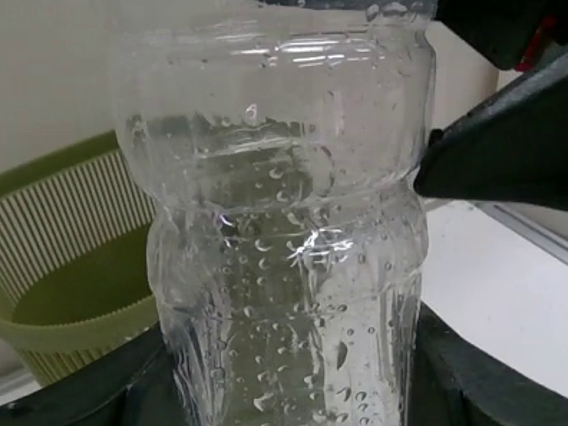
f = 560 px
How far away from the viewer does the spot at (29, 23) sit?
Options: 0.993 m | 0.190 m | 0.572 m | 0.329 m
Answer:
0.572 m
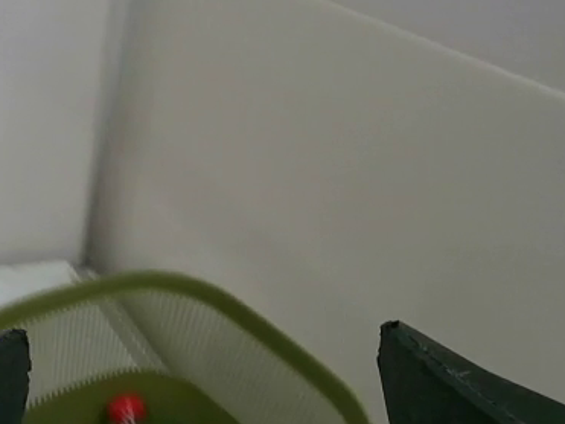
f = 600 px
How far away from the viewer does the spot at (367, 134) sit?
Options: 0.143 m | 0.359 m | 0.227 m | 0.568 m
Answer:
0.568 m
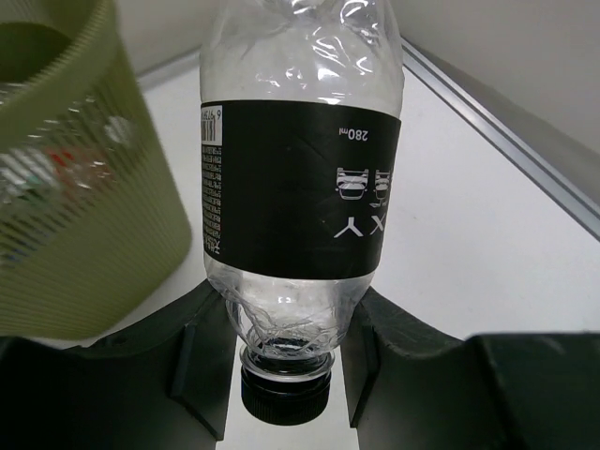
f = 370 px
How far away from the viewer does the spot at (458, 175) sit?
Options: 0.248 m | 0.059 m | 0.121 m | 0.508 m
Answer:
0.508 m
